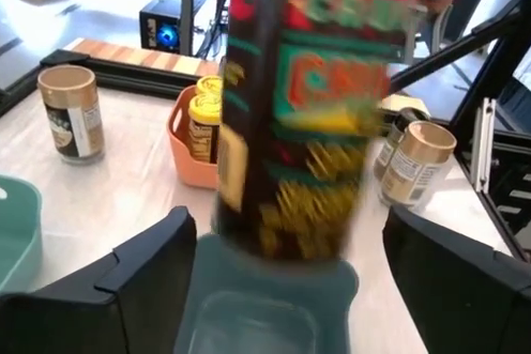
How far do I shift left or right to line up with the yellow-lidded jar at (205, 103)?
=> The lateral shift required before the jaws line up with the yellow-lidded jar at (205, 103) is 70mm left.
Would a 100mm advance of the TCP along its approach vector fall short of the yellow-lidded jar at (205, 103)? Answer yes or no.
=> Yes
